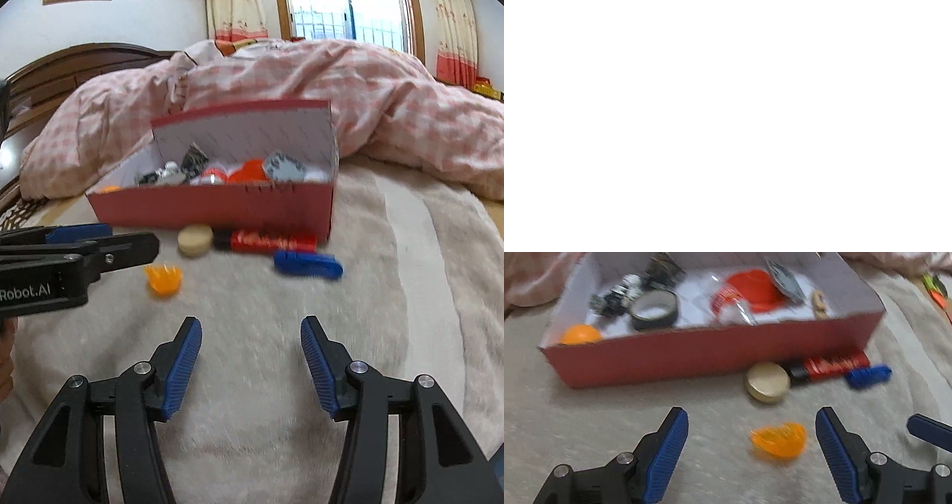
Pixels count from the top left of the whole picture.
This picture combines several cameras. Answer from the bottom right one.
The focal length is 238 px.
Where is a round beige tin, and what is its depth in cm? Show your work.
Position in the image: (767, 381)
Edge pixels: (751, 367), (783, 398)
Apparent span = √((783 − 751)² + (398 − 367)²) = 45 px
True span ≈ 3.3 cm
Distance from the camera = focal length × true span / apparent span = 238 × 3.3 / 45 = 17.5 cm
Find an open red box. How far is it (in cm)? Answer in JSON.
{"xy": [707, 356], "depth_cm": 16.1}
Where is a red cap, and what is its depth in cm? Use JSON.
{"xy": [753, 290], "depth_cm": 23.2}
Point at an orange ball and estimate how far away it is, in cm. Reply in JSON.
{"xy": [580, 335], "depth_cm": 14.3}
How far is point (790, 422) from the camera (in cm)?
16.1
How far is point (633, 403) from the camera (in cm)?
15.4
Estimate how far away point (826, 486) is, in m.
0.13
